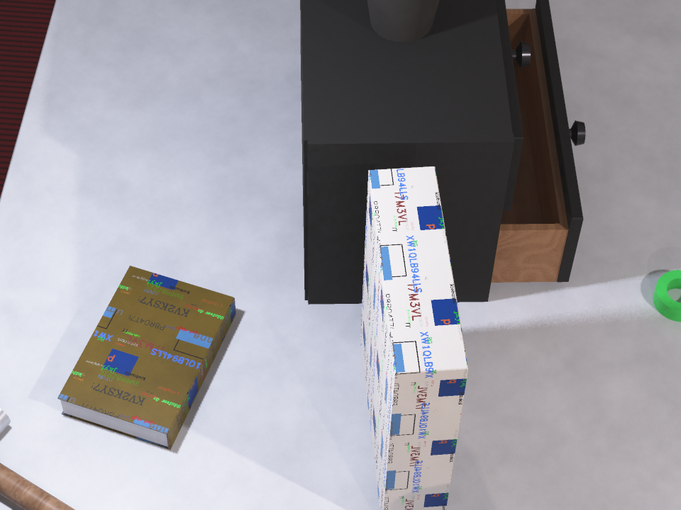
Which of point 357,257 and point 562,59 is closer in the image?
point 357,257

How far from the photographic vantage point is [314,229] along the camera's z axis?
1.475m

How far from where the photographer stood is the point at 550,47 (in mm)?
1639

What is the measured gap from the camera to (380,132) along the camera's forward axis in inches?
54.40

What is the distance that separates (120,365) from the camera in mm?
1492

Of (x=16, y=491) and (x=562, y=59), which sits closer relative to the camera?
(x=16, y=491)

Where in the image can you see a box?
(411,340)

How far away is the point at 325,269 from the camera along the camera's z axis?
1.529 m

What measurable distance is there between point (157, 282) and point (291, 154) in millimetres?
245

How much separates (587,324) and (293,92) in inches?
17.77

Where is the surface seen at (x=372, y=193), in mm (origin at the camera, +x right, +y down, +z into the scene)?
(28, -54, 1313)

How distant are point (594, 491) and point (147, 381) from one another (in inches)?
17.72

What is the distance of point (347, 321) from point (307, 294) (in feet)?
0.168

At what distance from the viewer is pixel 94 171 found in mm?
1682

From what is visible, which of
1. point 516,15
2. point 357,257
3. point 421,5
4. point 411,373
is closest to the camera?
point 411,373

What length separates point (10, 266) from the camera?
5.253 feet

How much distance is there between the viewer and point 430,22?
1.447 m

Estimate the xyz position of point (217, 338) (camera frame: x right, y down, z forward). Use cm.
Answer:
(-12.5, 8.5, 152.4)
